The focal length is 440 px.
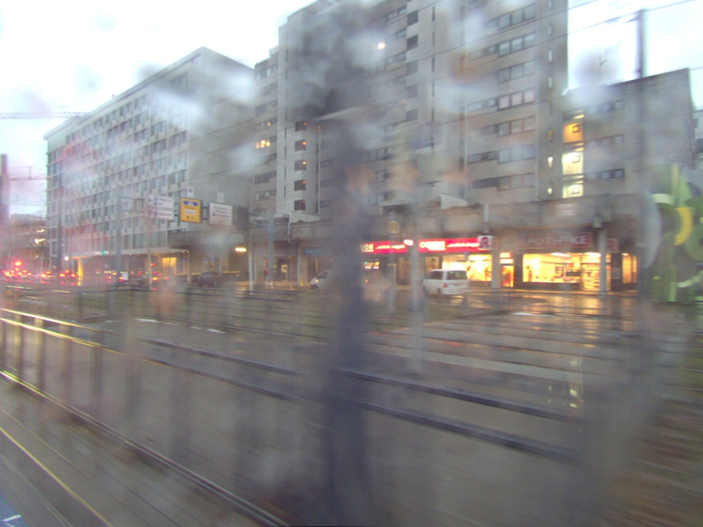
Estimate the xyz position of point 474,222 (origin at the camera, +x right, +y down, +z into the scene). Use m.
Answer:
(9.47, -3.05, 34.58)

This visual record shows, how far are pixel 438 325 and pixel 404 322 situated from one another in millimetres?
1109

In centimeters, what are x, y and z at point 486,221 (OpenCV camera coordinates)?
(1022, -314, 3409)

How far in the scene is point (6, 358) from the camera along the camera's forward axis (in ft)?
22.7

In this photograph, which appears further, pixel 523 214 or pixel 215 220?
pixel 215 220

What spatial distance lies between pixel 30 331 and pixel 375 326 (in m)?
8.55

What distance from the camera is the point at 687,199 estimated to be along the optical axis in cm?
2721

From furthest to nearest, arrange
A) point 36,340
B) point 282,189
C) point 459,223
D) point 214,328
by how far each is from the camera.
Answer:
point 282,189
point 459,223
point 214,328
point 36,340

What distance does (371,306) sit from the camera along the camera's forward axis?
19.1 meters

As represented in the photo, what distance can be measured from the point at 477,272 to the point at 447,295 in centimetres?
1458

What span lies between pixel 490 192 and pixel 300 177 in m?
26.2

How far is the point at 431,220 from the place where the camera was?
121ft

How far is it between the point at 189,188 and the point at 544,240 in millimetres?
27724

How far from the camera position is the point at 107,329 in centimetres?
1028

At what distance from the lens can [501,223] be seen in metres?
33.3

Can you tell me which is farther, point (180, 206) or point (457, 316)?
point (180, 206)

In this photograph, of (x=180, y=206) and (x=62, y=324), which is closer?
(x=62, y=324)

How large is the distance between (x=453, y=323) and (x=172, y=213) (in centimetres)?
2744

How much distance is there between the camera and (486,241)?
33.7 meters

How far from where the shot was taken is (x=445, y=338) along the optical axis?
9677 millimetres

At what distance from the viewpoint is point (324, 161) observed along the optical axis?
7.26ft

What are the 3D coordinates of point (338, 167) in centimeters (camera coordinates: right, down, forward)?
(-7, -47, 219)

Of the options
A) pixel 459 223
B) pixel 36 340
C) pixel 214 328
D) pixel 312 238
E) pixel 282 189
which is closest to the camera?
pixel 36 340
